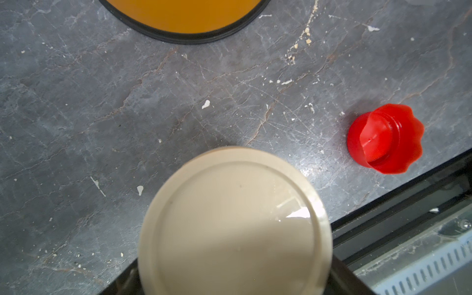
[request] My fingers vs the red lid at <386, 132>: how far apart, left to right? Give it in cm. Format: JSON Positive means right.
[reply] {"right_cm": 18.7}
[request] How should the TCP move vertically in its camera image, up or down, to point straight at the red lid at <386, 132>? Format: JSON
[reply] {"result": "up"}
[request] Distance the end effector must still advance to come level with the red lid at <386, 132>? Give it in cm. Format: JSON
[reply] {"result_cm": 12.8}
